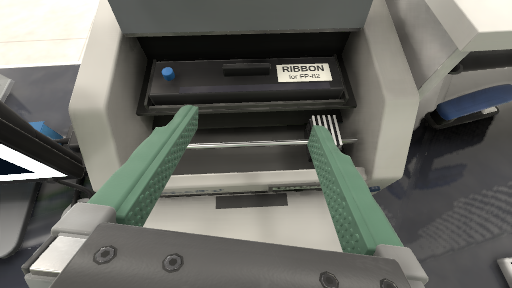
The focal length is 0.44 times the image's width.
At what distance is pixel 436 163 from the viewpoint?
1.325 feet

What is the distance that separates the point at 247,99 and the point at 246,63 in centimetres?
5.2

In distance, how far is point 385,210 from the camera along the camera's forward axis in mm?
366

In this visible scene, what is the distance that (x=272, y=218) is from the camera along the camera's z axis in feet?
1.029

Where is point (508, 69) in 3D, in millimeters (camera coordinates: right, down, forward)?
(552, -163, 509)

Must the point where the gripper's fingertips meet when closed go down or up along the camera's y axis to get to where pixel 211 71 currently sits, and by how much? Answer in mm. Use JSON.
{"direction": "up", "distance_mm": 83}

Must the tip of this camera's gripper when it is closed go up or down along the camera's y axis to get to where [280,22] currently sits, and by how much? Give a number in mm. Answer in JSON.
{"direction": "up", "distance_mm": 130}

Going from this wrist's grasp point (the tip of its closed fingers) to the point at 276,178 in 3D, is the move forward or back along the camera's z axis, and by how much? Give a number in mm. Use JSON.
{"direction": "forward", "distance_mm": 122}

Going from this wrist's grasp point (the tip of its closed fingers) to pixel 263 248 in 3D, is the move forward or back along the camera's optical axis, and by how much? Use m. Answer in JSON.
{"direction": "back", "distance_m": 0.107}

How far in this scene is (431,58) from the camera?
0.851ft

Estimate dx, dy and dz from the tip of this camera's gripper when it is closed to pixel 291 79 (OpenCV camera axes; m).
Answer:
(0.047, -0.071, 0.133)

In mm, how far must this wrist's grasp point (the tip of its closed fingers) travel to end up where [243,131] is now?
209

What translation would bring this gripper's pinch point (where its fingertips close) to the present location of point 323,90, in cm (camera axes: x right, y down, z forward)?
(8.7, -5.5, 12.8)

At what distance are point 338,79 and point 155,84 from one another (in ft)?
0.770

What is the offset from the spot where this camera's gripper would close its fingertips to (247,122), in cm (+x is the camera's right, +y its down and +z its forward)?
(-1.2, -2.1, 19.3)

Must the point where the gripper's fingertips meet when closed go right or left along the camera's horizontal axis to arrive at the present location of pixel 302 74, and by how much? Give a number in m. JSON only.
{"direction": "right", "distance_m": 0.062}

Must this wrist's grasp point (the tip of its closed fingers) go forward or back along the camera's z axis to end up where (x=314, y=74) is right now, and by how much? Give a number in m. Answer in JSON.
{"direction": "forward", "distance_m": 0.138}

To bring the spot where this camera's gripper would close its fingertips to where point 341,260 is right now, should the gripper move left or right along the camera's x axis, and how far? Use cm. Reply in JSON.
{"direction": "right", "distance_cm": 2.3}

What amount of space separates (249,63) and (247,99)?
0.045 metres

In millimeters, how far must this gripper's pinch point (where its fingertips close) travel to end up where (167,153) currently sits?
74
